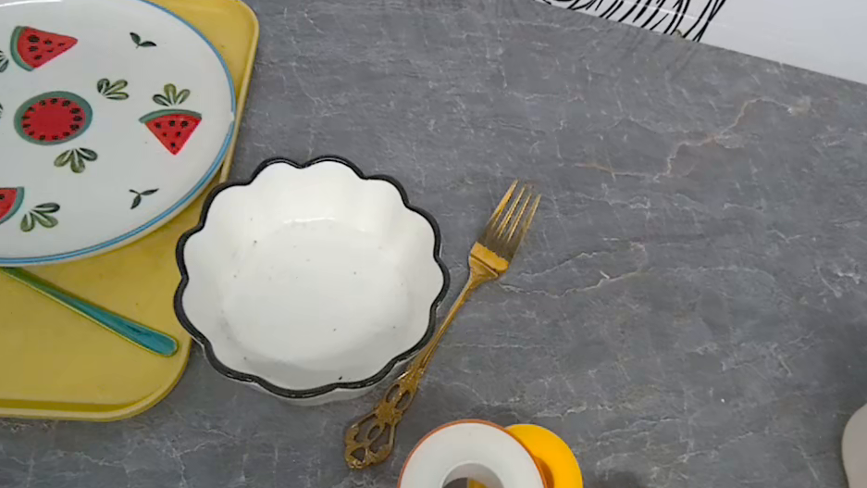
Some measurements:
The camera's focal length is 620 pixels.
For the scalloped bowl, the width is 13.8 centimetres.
